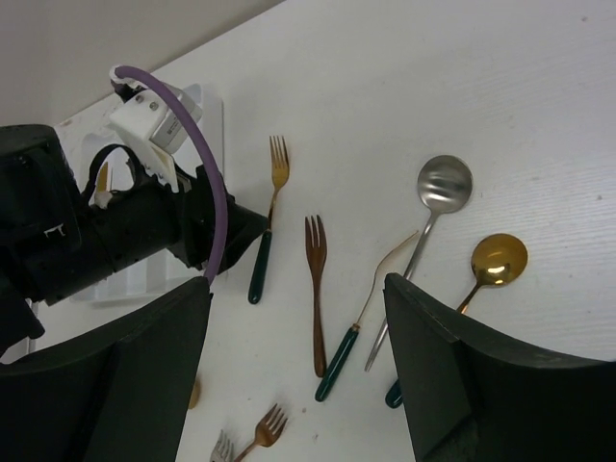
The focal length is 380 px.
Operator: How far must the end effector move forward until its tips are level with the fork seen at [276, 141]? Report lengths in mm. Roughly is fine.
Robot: 293
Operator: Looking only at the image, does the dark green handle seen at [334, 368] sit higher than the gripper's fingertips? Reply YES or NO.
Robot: NO
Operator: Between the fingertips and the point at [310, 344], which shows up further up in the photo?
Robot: the fingertips
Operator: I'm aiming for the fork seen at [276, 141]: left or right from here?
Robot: left
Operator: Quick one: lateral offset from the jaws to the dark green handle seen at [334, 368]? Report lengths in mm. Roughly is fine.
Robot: right 29
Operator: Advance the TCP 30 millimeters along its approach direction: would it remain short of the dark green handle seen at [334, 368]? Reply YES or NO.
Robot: YES
